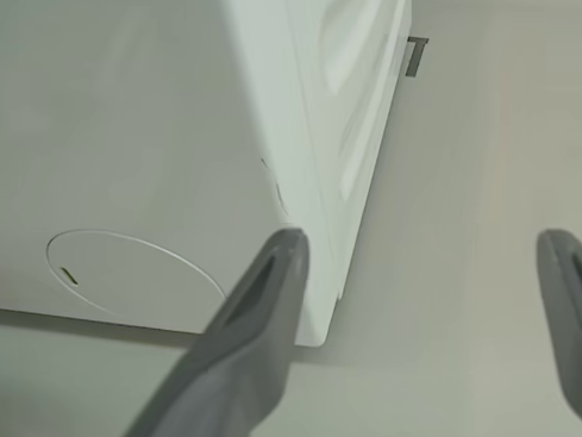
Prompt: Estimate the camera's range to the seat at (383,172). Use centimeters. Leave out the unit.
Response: not visible

